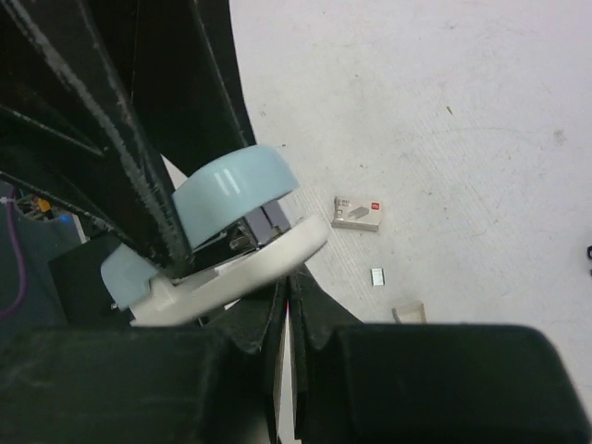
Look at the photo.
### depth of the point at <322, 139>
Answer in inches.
approx. 17.6 in

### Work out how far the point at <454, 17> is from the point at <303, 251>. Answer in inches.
approx. 20.4 in

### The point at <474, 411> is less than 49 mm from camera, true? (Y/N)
Y

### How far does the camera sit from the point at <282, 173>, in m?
approx. 0.100 m

